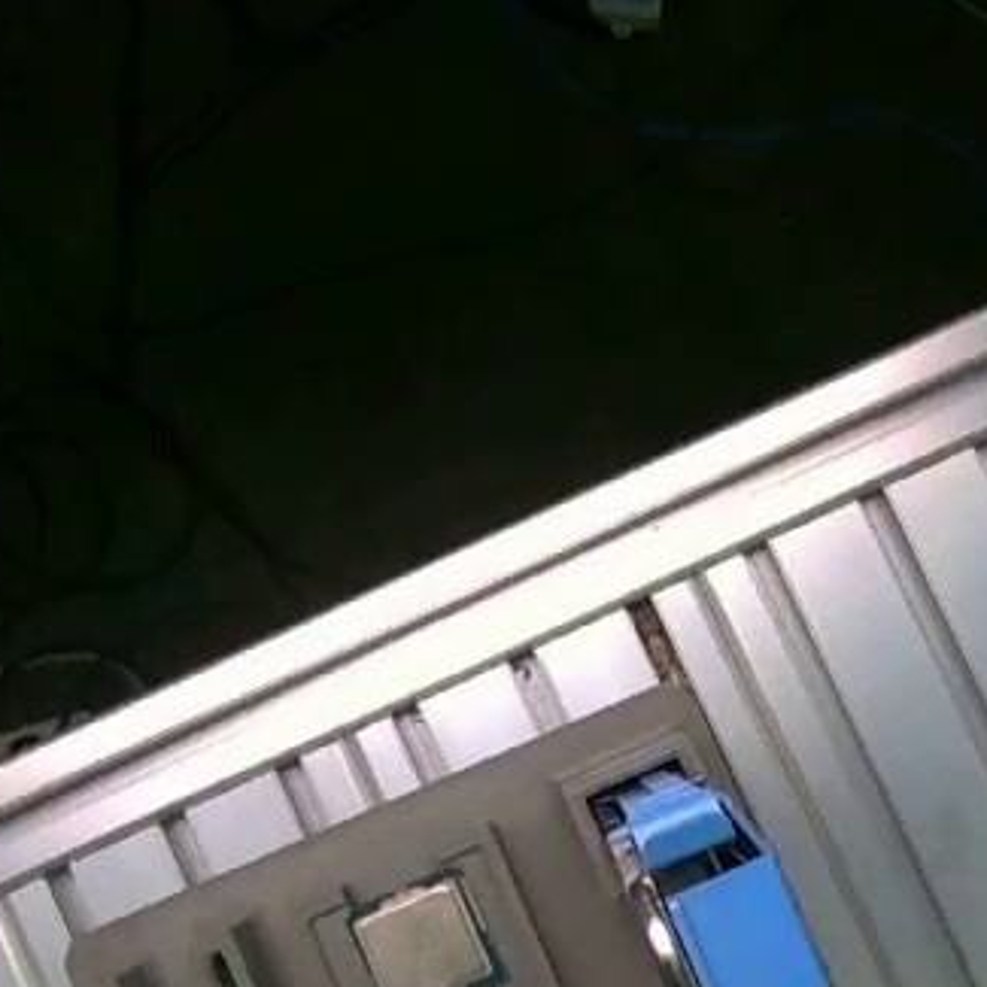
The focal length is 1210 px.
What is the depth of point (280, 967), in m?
0.36
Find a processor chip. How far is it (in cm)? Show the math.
Location: (420, 936)
Opposite edges: (373, 970), (479, 925)
Size in the image = √((479 − 373)² + (970 − 925)²) = 115 px
True size ≈ 3.4 cm
Depth = focal length × true size ÷ size in the image = 1210 × 3.4 ÷ 115 = 35.8 cm
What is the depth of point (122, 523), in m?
1.23
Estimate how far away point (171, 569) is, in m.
1.23
